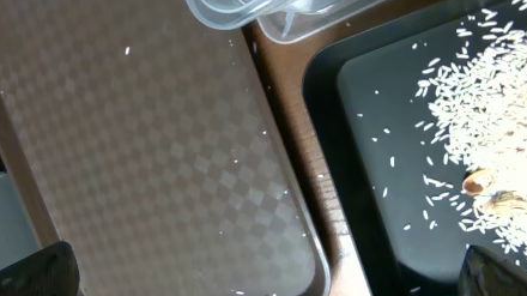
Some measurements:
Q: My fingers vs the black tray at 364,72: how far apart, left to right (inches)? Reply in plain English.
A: For the black tray at 364,72: 2.4 in to the right.
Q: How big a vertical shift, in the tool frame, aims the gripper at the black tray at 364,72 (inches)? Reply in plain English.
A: 0.3 in up.
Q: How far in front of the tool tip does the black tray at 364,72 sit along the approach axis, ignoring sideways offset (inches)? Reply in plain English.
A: Around 6.3 in to go.
